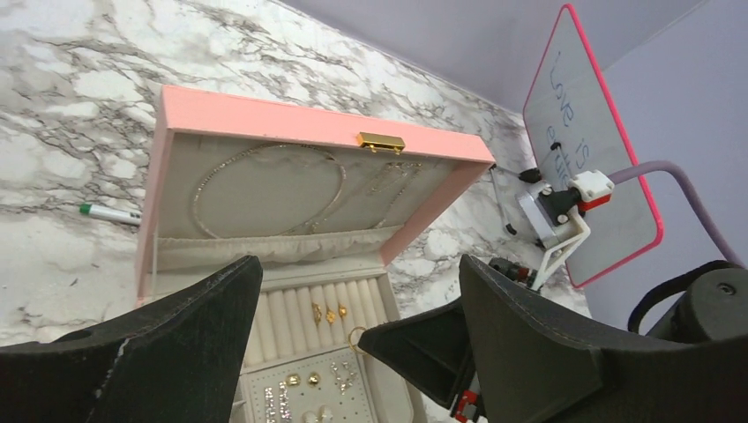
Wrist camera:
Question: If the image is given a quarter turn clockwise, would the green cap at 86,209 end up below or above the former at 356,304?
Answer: Above

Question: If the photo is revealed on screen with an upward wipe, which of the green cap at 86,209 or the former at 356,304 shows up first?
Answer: The former

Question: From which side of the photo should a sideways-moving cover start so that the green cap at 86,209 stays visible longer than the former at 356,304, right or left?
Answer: Right

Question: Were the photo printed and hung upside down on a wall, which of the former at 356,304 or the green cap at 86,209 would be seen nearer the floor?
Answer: The green cap

